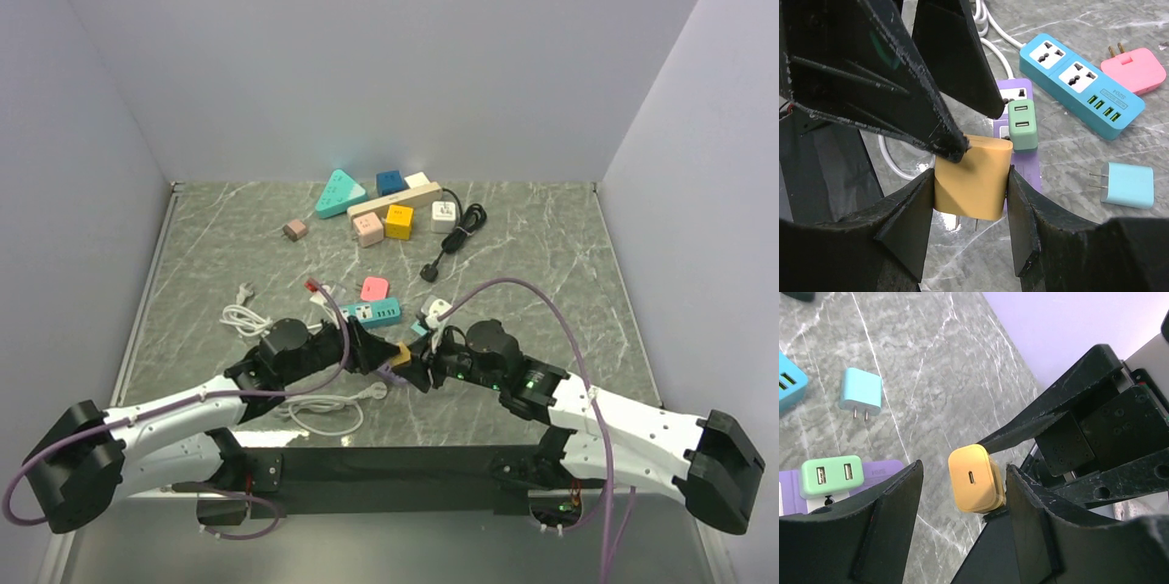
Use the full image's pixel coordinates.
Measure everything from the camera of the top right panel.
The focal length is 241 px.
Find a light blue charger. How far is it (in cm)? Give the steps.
Position in the image: (1126, 184)
Edges: (1119, 205), (1125, 163)
Apparent span = √((1125 − 1119)² + (205 − 163)²) = 42 px
Physical span ≈ 4.3 cm
Depth = focal length × physical span / apparent span = 241 × 4.3 / 42 = 24.7 cm
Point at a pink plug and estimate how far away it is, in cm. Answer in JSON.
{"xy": [1132, 70], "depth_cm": 29.2}
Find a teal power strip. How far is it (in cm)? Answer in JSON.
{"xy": [1080, 76], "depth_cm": 28.5}
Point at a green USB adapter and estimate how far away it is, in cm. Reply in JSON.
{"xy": [1023, 124], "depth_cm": 22.5}
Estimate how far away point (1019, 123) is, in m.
0.23
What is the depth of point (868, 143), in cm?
33.6
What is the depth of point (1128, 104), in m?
0.26
